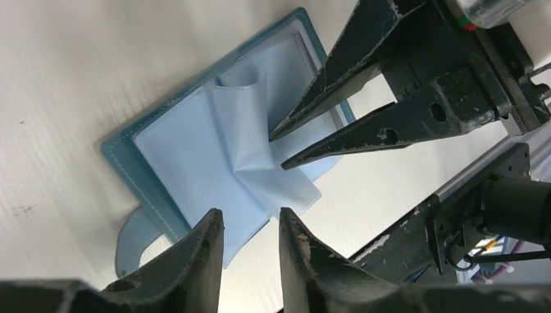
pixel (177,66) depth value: 0.198 metres
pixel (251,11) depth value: 0.223 metres
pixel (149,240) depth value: 0.197 metres
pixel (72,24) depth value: 0.167 metres
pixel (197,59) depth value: 0.205 metres
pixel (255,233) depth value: 0.238 metres
